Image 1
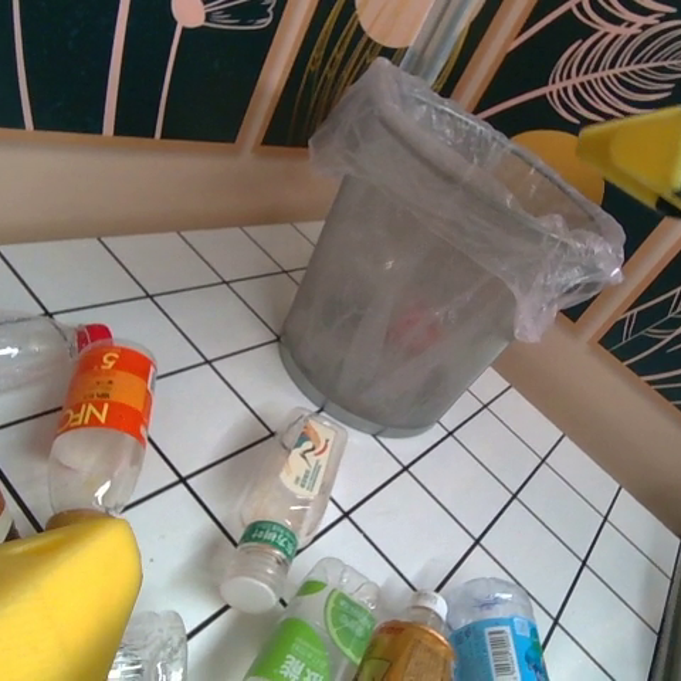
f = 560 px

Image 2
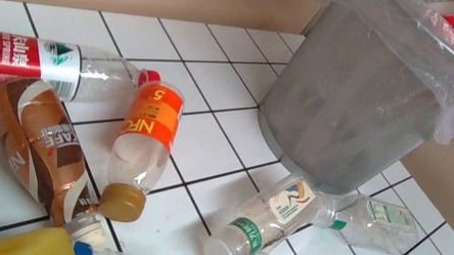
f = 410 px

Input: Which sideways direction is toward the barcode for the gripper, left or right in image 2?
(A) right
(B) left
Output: B
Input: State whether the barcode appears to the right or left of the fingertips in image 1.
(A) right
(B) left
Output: A
